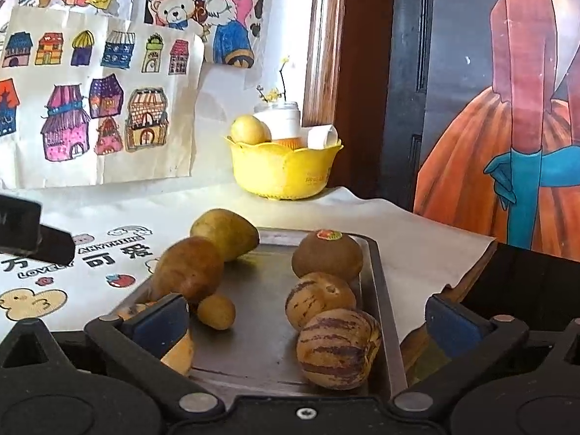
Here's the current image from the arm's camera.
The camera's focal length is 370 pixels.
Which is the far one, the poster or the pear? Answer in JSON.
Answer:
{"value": "poster"}
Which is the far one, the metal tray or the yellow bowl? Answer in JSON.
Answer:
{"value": "yellow bowl"}
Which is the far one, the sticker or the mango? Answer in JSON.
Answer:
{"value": "sticker"}
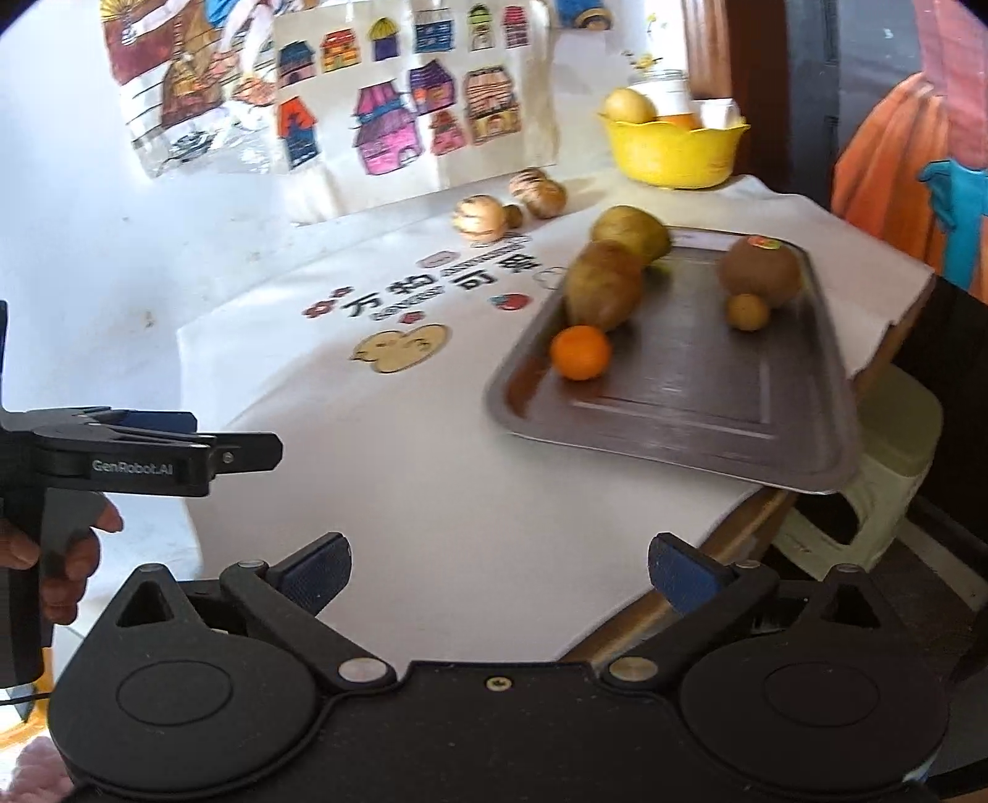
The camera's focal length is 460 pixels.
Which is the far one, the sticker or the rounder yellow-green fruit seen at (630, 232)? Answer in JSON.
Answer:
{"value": "rounder yellow-green fruit"}
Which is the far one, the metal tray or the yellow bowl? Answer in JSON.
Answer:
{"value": "yellow bowl"}
